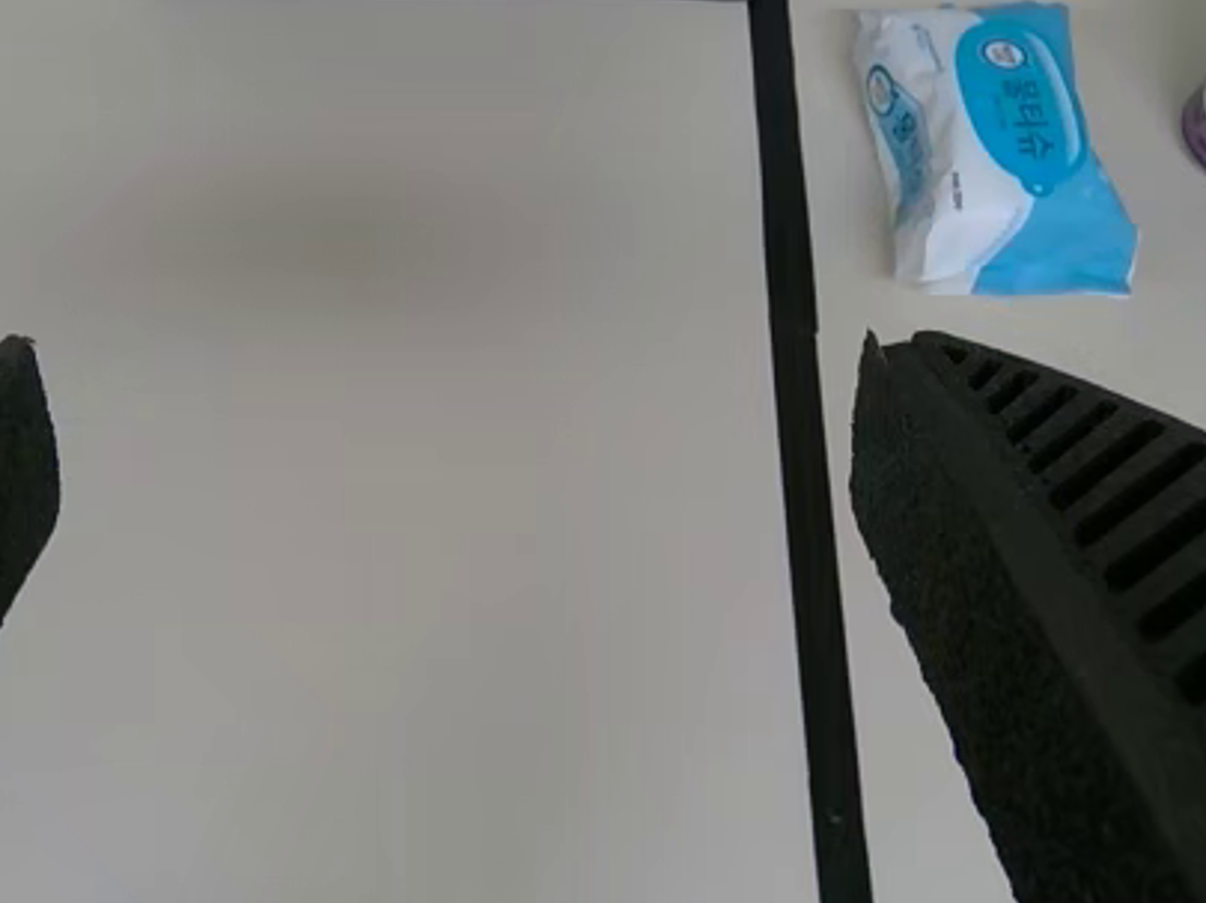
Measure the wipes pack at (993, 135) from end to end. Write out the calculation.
Physical span ~ 11.8 cm
Edge pixels: (969, 10), (1024, 294)
Apparent span = sqrt((1024 - 969)**2 + (294 - 10)**2) = 289 px
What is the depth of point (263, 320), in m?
0.47
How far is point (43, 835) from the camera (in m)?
0.39
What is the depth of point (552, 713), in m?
0.41
